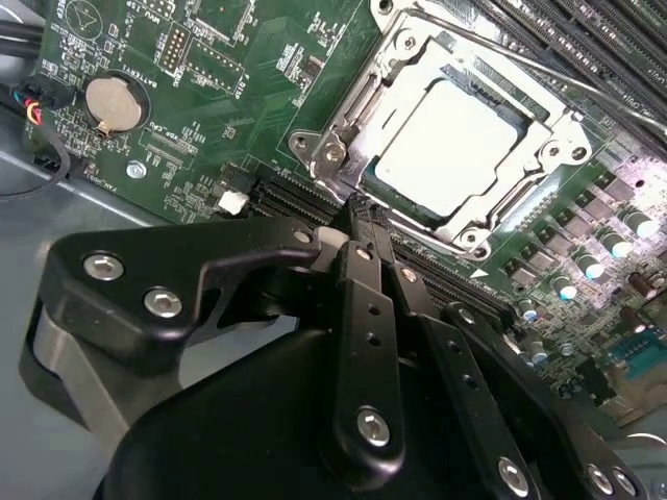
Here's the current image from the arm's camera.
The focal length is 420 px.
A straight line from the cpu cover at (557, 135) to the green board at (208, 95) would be 130 millimeters long.
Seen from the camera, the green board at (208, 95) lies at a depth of 153 millimeters.
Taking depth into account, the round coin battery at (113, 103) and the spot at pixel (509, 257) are 175 millimeters apart.
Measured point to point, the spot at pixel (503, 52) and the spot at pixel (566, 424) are 118 millimeters apart.
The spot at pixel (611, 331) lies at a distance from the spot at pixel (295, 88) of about 198 millimeters.
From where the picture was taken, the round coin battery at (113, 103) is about 150 millimeters away.
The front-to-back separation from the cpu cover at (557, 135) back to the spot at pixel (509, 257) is 37 millimeters.
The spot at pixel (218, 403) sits 62 millimeters from the camera.
